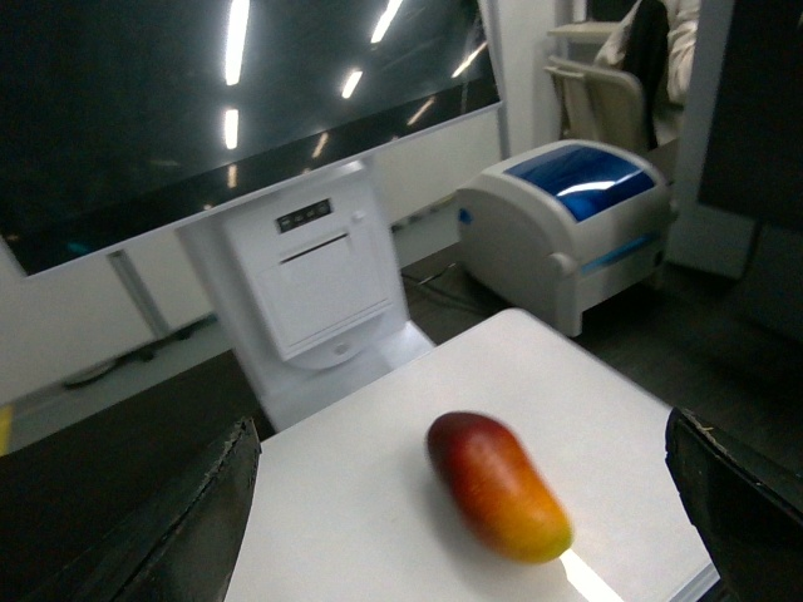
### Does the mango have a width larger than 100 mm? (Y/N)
N

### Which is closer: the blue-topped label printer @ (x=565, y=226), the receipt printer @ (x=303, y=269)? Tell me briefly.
Should be the receipt printer.

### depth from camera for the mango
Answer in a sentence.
That's 311 mm.

